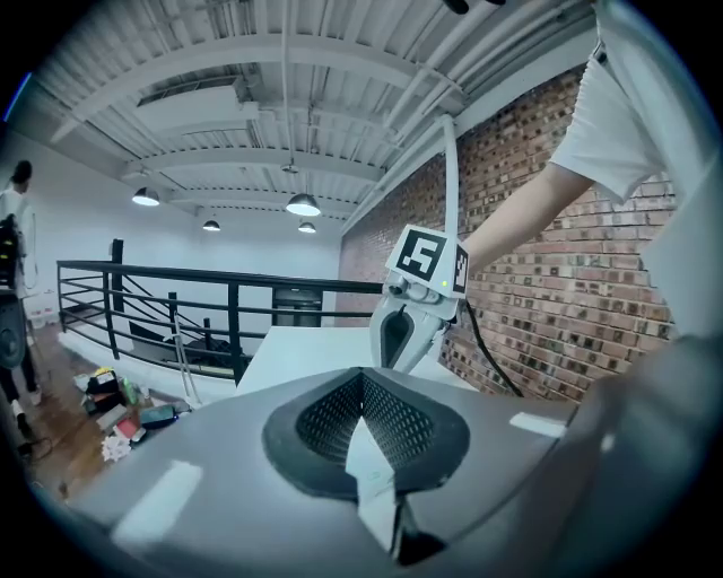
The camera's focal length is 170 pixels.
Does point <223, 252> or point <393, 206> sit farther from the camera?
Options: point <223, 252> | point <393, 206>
point <223, 252>
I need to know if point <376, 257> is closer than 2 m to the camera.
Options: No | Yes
No
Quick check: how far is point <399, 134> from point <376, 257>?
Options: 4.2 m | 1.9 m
1.9 m
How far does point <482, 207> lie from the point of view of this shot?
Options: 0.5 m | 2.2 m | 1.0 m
1.0 m
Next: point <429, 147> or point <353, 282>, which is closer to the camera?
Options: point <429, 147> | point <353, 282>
point <353, 282>
